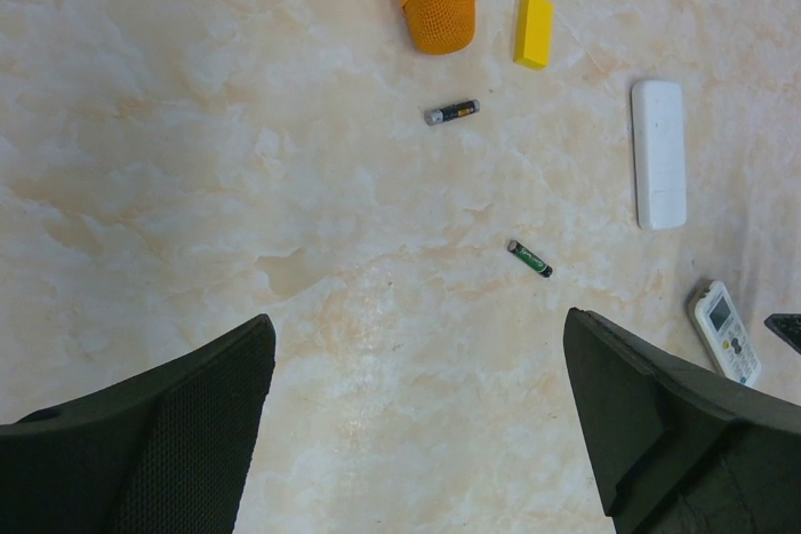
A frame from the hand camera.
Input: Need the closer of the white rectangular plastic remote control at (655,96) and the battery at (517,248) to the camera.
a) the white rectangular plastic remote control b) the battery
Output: b
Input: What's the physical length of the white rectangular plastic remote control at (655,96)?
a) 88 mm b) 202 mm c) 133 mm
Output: c
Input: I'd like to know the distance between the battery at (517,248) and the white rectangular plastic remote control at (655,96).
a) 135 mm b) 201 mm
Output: b
